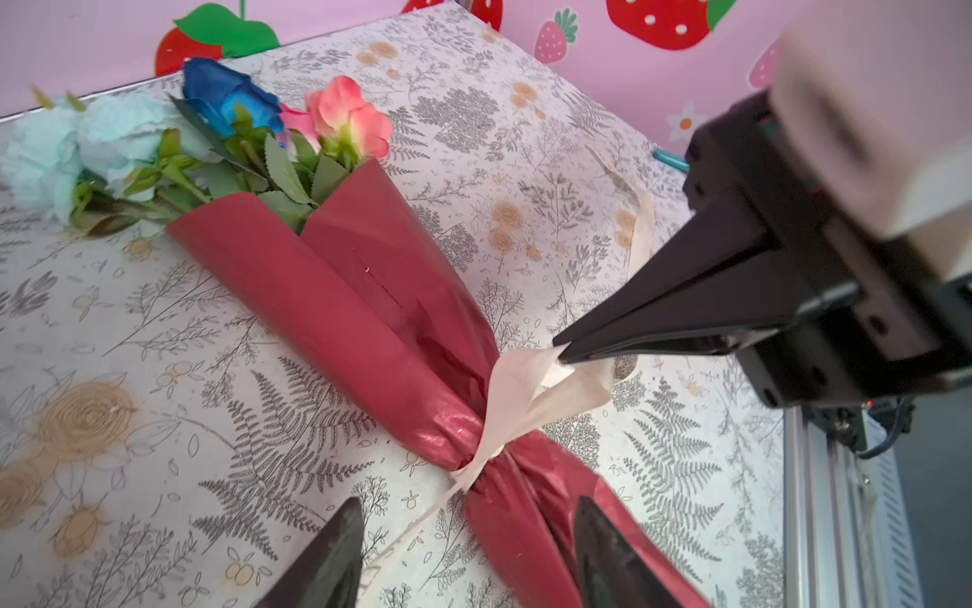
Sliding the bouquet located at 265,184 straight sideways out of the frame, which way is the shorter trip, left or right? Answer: Left.
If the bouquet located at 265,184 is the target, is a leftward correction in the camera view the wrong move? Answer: No.
